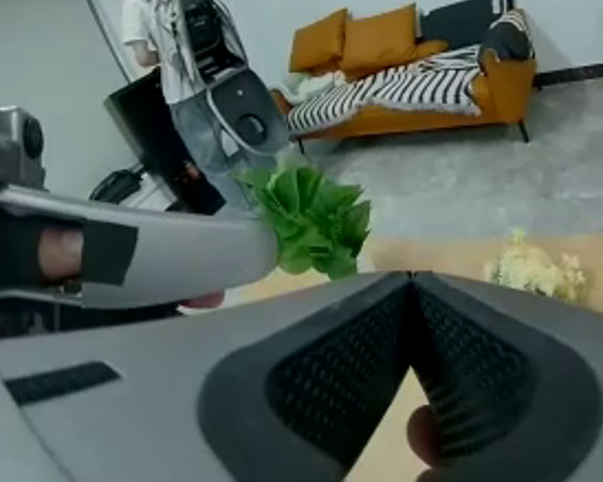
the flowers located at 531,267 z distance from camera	0.392 metres
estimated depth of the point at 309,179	0.502 metres
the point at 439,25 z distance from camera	1.555 metres
